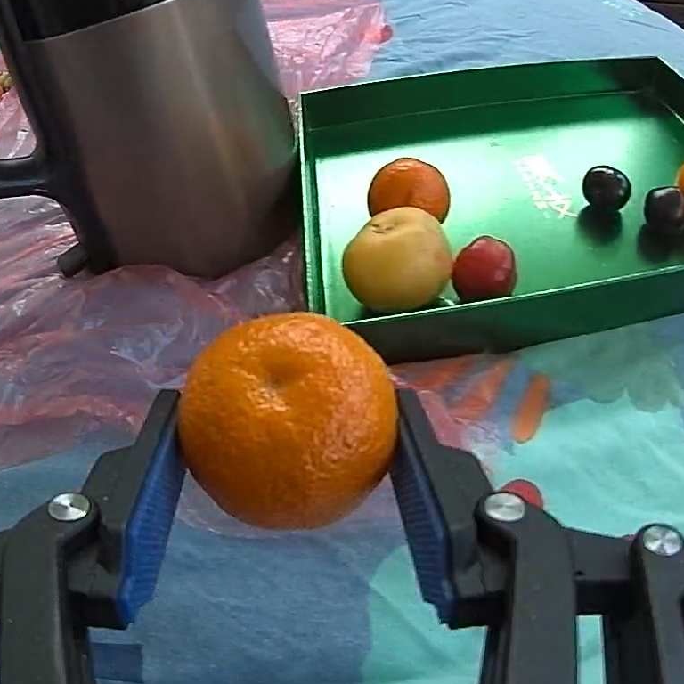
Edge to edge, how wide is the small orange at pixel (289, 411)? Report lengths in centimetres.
Roughly 4.2 centimetres.

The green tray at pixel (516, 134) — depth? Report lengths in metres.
Roughly 0.350 metres.

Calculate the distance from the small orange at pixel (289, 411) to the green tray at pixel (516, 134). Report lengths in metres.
Roughly 0.322 metres.

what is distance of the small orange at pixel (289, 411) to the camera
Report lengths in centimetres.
Roughly 9.4 centimetres.

